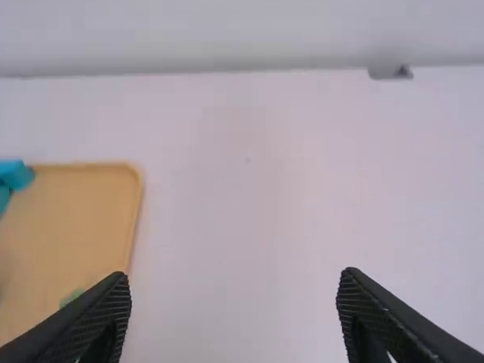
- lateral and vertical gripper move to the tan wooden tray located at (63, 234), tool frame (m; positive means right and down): -0.171, 0.120
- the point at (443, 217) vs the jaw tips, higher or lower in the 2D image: higher
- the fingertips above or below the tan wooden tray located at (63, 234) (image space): below
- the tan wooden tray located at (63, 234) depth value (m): 0.312
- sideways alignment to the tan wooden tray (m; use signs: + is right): -0.171
